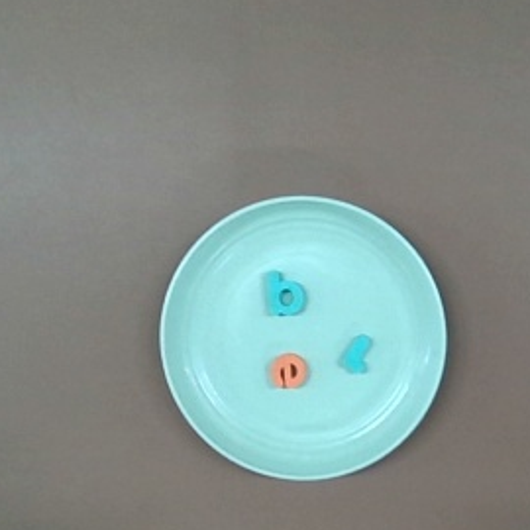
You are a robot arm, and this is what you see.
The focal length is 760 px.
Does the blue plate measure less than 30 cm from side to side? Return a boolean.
True
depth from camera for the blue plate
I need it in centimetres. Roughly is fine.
54
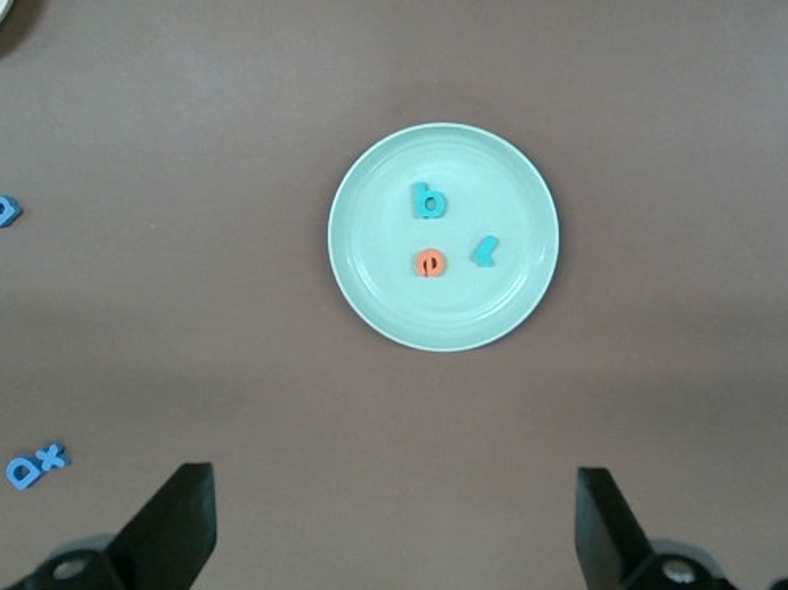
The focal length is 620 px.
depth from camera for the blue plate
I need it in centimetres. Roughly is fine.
54
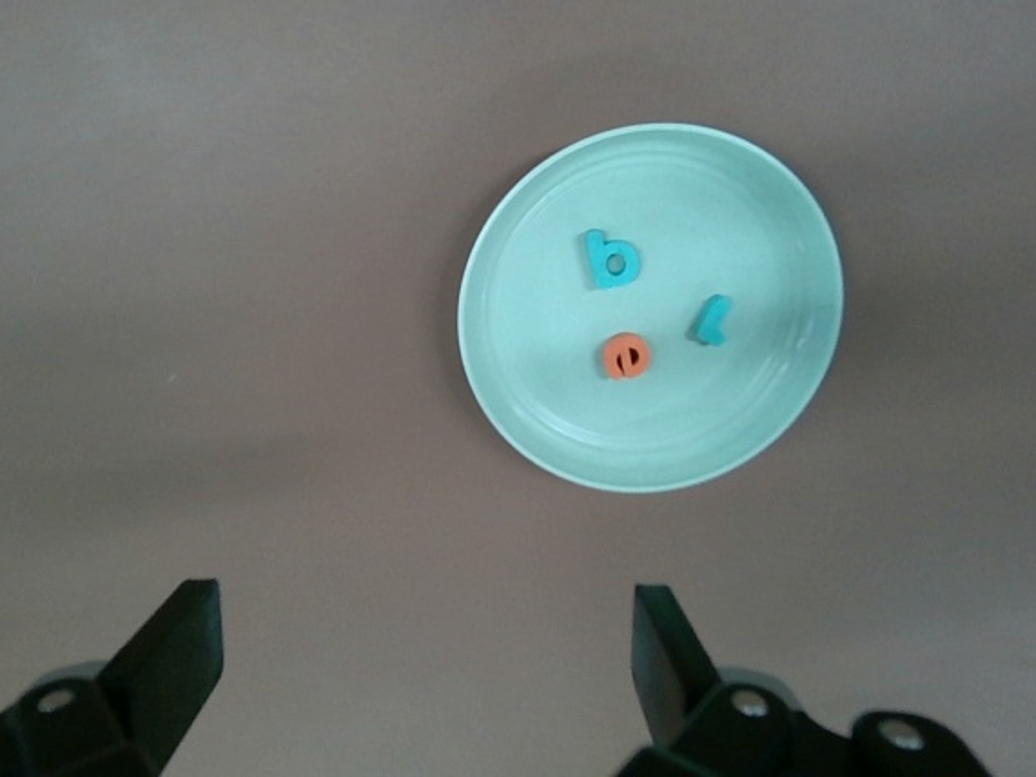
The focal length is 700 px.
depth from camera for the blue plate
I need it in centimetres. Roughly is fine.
37
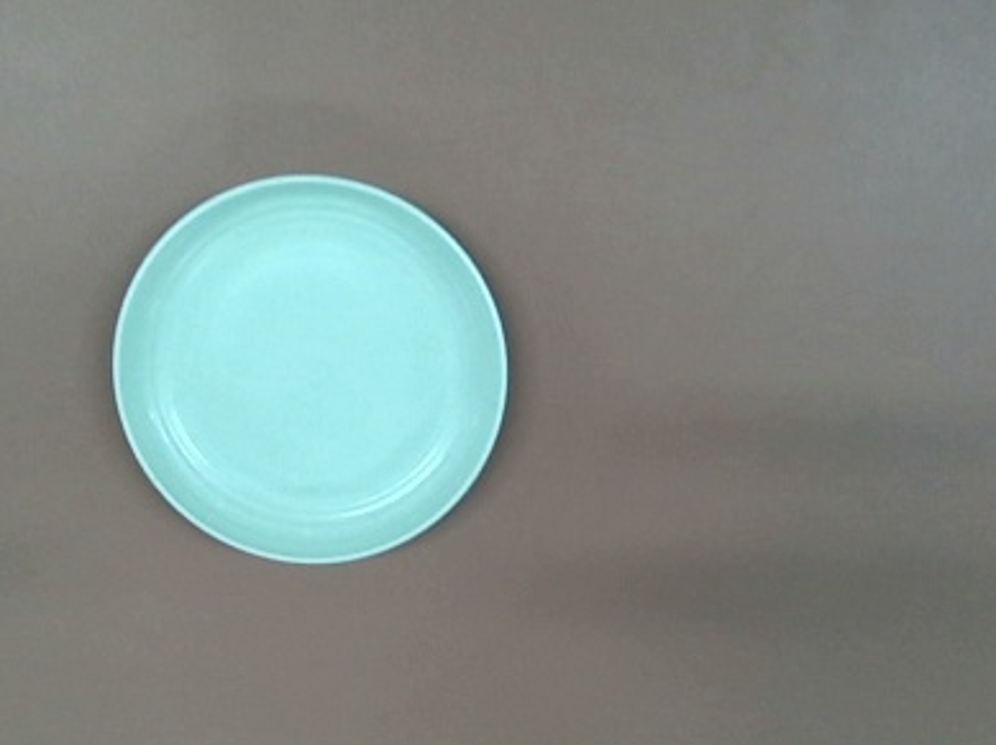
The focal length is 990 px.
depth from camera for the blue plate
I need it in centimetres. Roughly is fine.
52
